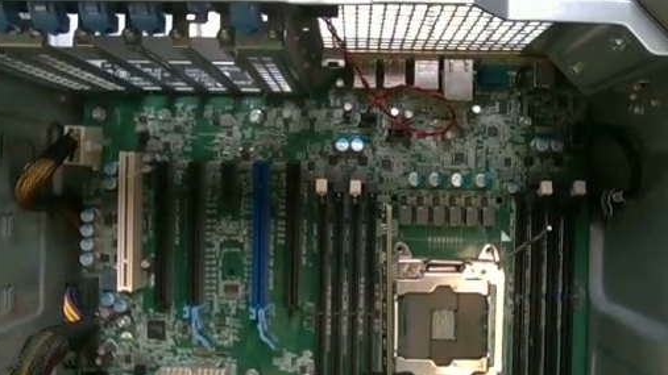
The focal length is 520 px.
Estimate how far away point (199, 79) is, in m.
0.29
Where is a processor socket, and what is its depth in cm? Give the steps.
Position in the image: (447, 300)
Edge pixels: (395, 323), (503, 325)
Span in the image = sqrt((503 - 395)^2 + (325 - 323)^2) = 108 px
Physical span: about 6.9 cm
Distance = focal length * physical span / span in the image = 520 * 6.9 / 108 = 33.2 cm
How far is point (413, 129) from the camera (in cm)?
32.8
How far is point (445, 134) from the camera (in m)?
0.32
